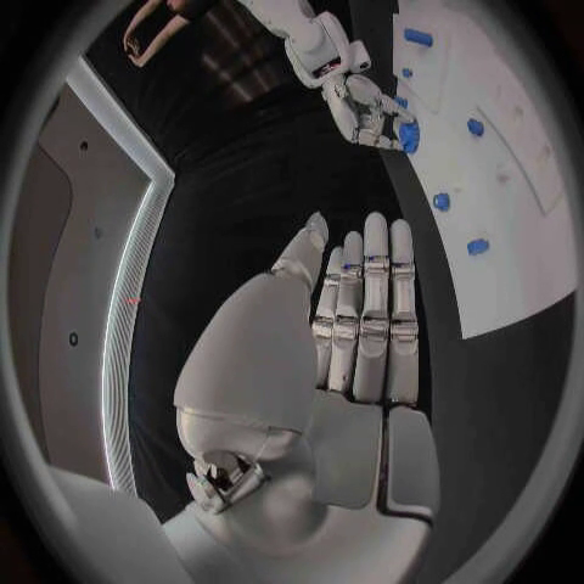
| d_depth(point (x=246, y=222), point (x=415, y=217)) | 552 millimeters |
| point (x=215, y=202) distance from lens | 956 millimeters |
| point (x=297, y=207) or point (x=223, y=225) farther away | point (x=223, y=225) |
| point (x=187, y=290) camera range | 817 millimeters |
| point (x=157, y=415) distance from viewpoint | 673 millimeters |
